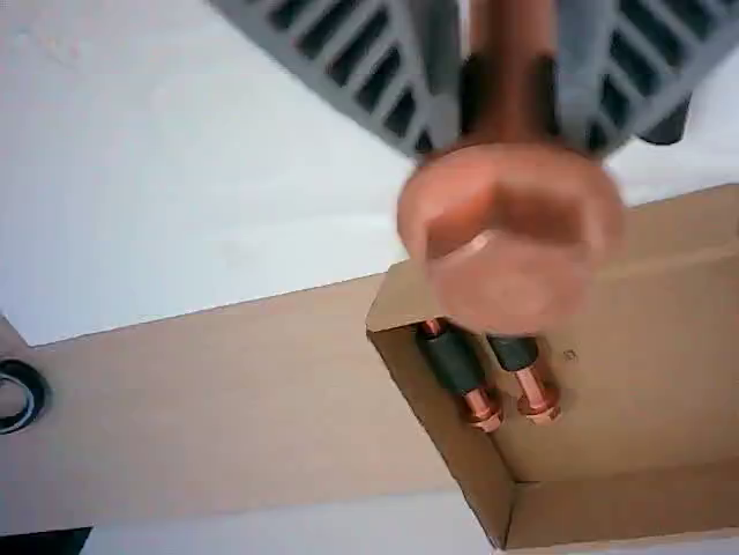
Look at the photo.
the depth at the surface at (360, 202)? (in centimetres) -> 36.5
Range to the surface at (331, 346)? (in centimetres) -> 37.9
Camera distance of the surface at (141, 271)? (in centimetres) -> 41.1
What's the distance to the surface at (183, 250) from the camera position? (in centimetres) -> 40.0
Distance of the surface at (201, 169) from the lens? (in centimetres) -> 37.5
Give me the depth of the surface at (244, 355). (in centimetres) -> 38.1
